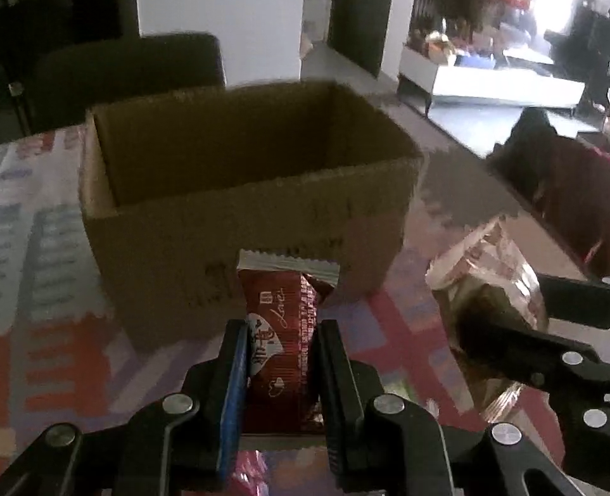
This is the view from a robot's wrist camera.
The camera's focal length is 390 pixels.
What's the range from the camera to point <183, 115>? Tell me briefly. Depth: 31.4 centimetres.
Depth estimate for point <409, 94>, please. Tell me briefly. It's about 248.7 centimetres away.
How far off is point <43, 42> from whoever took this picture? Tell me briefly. That's 103.1 centimetres.
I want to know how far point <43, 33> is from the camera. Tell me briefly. Estimated at 101.0 centimetres.
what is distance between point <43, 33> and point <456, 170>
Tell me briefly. ~141.2 centimetres
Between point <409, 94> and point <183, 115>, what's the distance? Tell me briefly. Somewhere around 251.2 centimetres.
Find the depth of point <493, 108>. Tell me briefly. It's 264.0 centimetres away.
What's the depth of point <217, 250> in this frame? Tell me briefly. 24.3 centimetres from the camera.
